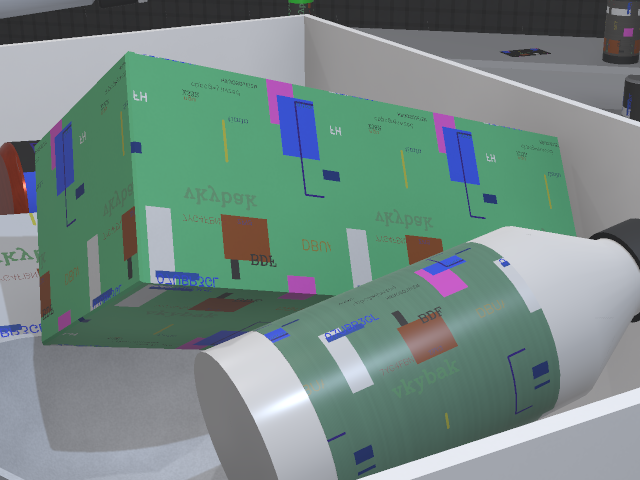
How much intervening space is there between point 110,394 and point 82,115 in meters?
0.098

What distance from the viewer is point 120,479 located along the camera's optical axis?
0.351 metres

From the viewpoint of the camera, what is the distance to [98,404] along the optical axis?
36.8 cm

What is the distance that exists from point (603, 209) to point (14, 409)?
223 millimetres

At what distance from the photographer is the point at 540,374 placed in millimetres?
292

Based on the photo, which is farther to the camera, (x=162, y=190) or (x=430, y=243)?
(x=430, y=243)

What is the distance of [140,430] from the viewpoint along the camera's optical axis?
0.370 metres

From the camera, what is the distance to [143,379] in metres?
0.378

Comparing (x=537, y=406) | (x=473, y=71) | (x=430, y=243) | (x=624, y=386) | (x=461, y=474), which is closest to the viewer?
(x=461, y=474)

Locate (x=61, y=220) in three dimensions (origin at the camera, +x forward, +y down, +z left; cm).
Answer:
(34.4, -0.6, 8.2)

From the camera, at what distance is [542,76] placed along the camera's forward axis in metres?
2.303

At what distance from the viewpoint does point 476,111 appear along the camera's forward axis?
0.465 metres

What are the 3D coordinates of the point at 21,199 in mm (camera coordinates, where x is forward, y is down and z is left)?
(432, -16, 120)

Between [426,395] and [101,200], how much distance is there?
0.114m

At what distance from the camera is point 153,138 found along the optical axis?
1.018ft

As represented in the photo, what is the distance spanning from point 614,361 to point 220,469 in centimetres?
15.9

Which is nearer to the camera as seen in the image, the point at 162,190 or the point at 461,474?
the point at 461,474
